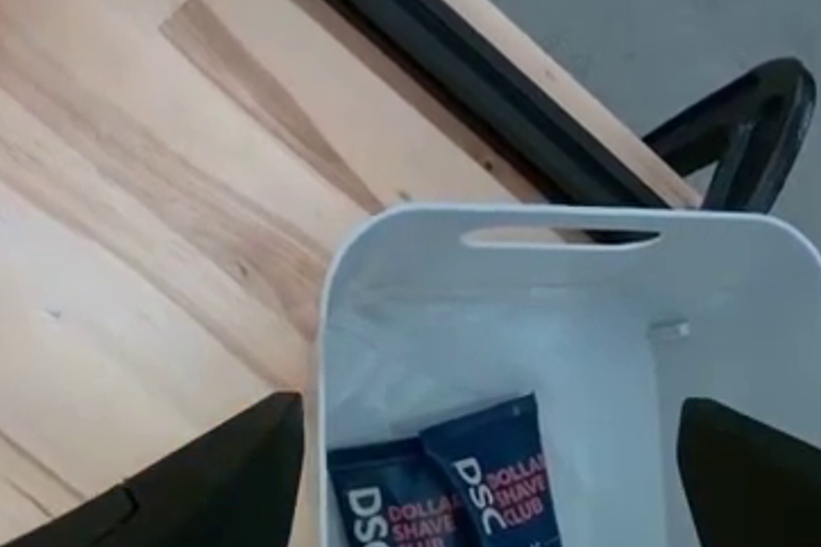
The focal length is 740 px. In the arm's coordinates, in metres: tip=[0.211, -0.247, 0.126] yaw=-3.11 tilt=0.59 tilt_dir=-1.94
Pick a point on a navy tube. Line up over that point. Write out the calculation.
Navy tube: at (393, 498)
Going straight down, the gripper lands at: (348, 431)
Error right in the picture ≈ 0.014 m
Error up in the picture ≈ -0.020 m
Picture right, in the arm's axes = (cos(yaw), sin(yaw)) = (cos(-3.11), sin(-3.11)) = (-1.000, -0.032)
Picture up, in the arm's axes = (-sin(yaw), cos(yaw)) = (0.032, -1.000)
Move = error right * picture right + error up * picture up = 0.014 * (-1.000, -0.032) + (-0.020) * (0.032, -1.000) = (-0.015, 0.020) m
Goal = tip + move = (0.211, -0.247) + (-0.015, 0.020) = (0.196, -0.227) m
Distance to move = sqrt((-0.015)^2 + 0.020^2) = 0.025 m
Lined up to begin with (within 0.02 m)? 0.025 >= 0.02, so no
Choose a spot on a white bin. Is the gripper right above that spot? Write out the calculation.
White bin: at (470, 321)
Going straight down, the gripper lands at: (348, 431)
Error right in the picture ≈ 0.041 m
Error up in the picture ≈ 0.038 m
Picture right, in the arm's axes = (cos(yaw), sin(yaw)) = (cos(-3.11), sin(-3.11)) = (-1.000, -0.032)
Picture up, in the arm's axes = (-sin(yaw), cos(yaw)) = (0.032, -1.000)
Move = error right * picture right + error up * picture up = 0.041 * (-1.000, -0.032) + 0.038 * (0.032, -1.000) = (-0.040, -0.039) m
Goal = tip + move = (0.211, -0.247) + (-0.040, -0.039) = (0.171, -0.286) m
Distance to move = sqrt((-0.040)^2 + (-0.039)^2) = 0.056 m
Lined up (within 0.02 m)? 0.056 >= 0.02, so no
